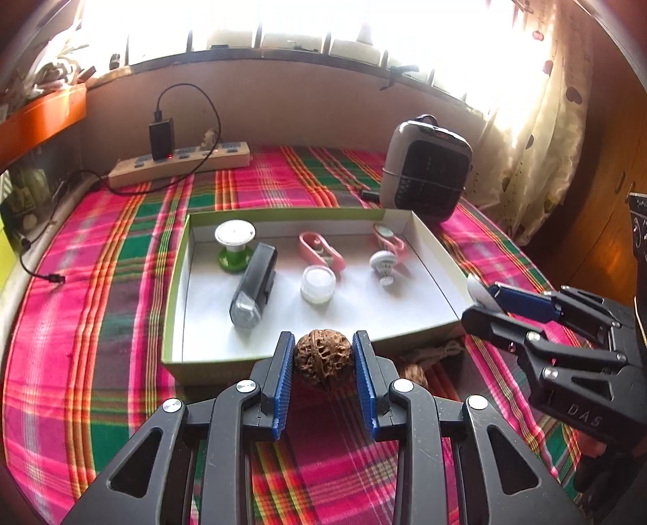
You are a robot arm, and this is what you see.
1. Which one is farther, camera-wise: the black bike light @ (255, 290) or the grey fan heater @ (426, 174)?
The grey fan heater.
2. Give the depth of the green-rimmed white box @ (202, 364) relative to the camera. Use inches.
4.5in.
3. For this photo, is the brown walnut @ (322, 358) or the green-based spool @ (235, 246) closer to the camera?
The brown walnut.
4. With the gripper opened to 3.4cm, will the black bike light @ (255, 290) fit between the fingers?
Yes.
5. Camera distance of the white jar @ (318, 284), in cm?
19.0cm.
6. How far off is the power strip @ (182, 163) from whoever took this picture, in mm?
320mm.
